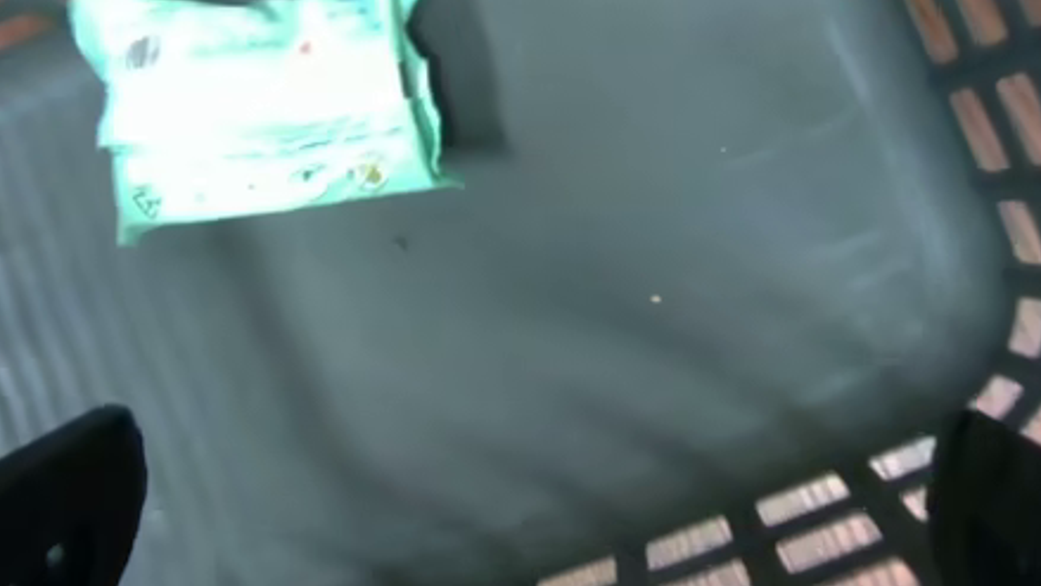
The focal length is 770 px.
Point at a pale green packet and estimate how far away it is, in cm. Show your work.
Location: (266, 88)
Opposite edges: (99, 119), (427, 67)
Span in the image = √((427 - 99)² + (119 - 67)²) = 332 px
Physical span ≈ 11.4 cm
Distance from the camera = focal length × physical span / span in the image = 770 × 11.4 / 332 = 26.4 cm
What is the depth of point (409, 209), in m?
0.286
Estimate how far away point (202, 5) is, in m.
0.269
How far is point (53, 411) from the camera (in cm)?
28.5
